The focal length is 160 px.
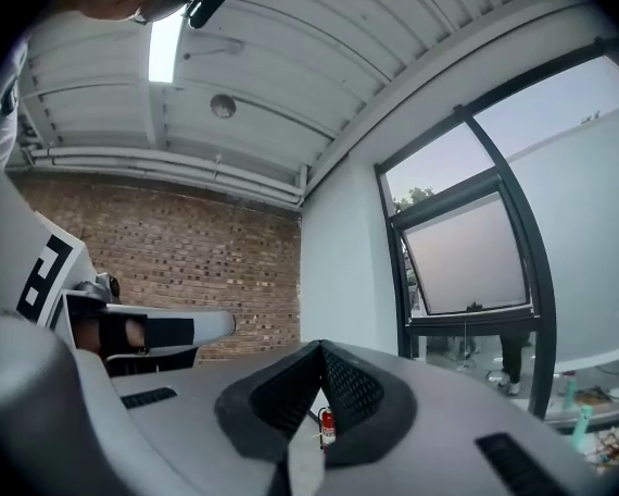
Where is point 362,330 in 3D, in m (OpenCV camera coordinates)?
(0.352, 0.556, 0.995)

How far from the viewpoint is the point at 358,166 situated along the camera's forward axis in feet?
4.560

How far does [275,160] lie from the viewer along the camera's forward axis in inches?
73.24

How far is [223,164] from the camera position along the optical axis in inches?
58.65

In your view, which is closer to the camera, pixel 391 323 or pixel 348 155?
pixel 391 323

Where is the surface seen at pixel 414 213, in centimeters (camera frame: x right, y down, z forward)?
(77.1, -26.5, 106.9)

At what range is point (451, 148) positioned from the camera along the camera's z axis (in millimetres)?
900

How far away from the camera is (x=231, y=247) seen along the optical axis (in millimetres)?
1735

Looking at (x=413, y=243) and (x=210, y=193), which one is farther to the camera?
(x=210, y=193)

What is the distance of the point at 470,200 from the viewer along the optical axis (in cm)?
76.6

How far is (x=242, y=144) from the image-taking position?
1611 millimetres

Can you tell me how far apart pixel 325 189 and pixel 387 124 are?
0.925 meters

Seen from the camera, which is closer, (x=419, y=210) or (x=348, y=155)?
(x=419, y=210)

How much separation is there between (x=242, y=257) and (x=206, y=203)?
0.754m

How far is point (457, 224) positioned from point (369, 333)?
3.262 feet

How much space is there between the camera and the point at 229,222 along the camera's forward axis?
1.802m

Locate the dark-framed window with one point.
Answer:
(534, 306)

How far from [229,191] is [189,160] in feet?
1.936
